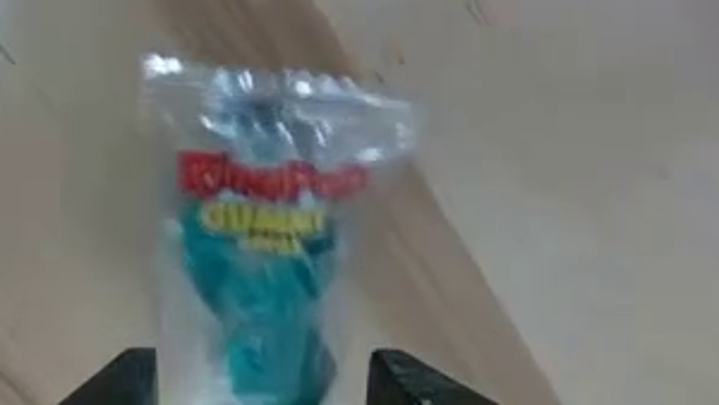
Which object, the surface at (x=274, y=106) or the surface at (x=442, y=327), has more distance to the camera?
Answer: surface at (x=442, y=327)
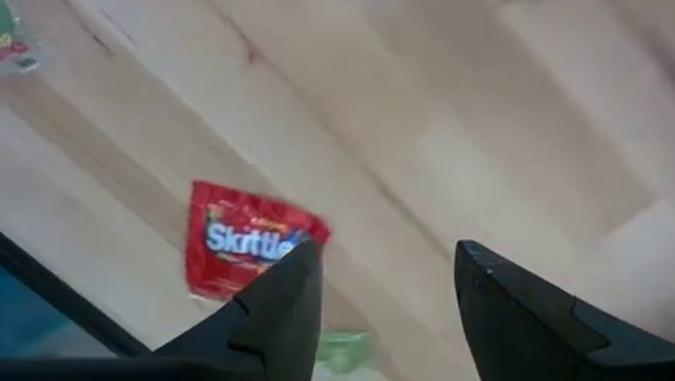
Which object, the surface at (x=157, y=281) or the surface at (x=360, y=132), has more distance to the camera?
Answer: surface at (x=157, y=281)
